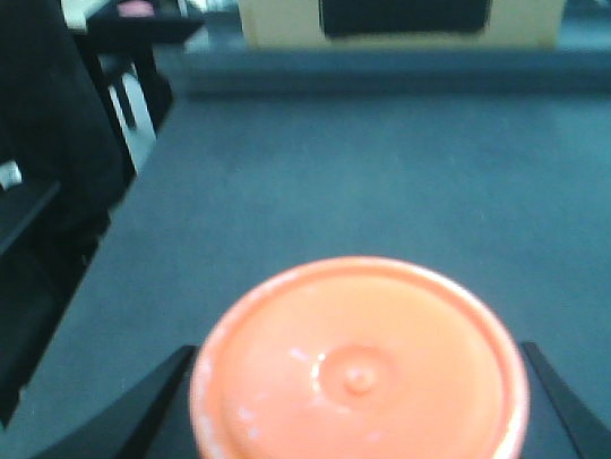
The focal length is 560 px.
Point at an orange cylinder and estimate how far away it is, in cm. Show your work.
Location: (360, 388)
Edge pixels: (191, 387), (526, 387)
Size in the image = 526 − 191 = 335 px
True size ≈ 5.0 cm
Distance = focal length × true size ÷ size in the image = 560 × 5.0 ÷ 335 = 8.4 cm
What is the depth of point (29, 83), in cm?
83.8
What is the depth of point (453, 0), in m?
0.759
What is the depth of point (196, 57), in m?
0.811
